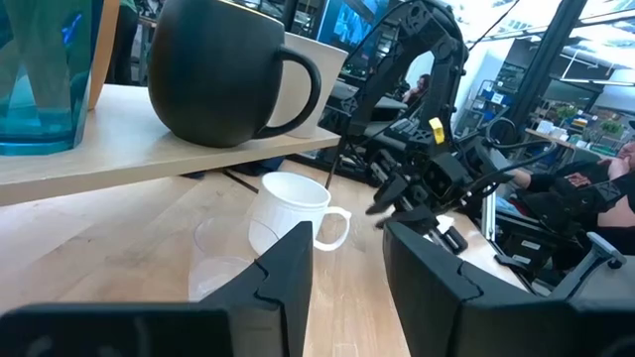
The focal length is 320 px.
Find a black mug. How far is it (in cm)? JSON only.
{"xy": [219, 53], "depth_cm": 21.6}
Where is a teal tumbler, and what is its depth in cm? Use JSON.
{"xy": [50, 29], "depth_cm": 15.7}
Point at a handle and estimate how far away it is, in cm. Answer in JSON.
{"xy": [288, 55], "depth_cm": 24.8}
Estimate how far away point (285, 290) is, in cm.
6.2
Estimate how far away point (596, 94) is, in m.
4.030
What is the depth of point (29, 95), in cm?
16.3
